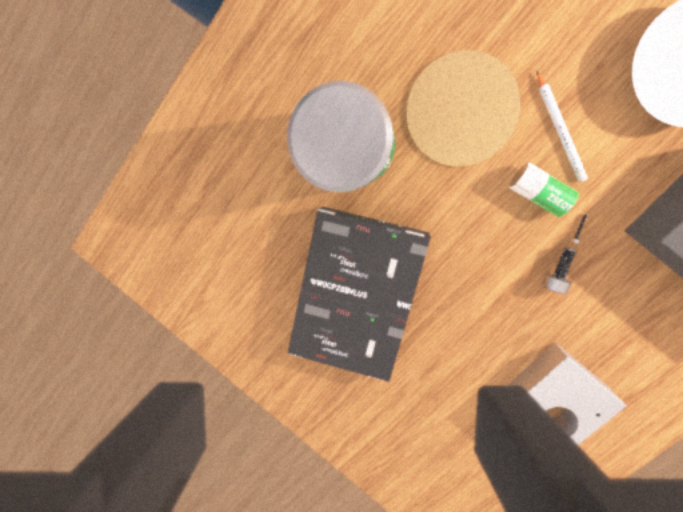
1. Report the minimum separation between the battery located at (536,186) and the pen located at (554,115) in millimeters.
approx. 11 millimetres
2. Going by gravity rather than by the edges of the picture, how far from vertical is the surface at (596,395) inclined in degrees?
approx. 89 degrees
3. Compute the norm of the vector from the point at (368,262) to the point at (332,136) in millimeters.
approx. 135 millimetres
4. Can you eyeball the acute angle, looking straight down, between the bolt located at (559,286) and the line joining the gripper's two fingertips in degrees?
approx. 76 degrees
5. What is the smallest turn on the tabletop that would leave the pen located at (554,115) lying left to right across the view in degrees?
approx. 62 degrees
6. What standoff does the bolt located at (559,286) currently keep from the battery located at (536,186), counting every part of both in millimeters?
approx. 29 millimetres
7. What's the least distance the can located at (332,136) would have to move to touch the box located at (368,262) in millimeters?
approx. 26 millimetres
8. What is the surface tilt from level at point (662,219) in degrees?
approx. 90 degrees
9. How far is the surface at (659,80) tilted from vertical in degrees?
approx. 90 degrees
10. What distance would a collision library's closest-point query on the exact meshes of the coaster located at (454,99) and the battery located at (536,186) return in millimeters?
approx. 24 millimetres
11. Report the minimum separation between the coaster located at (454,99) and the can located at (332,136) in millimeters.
approx. 14 millimetres
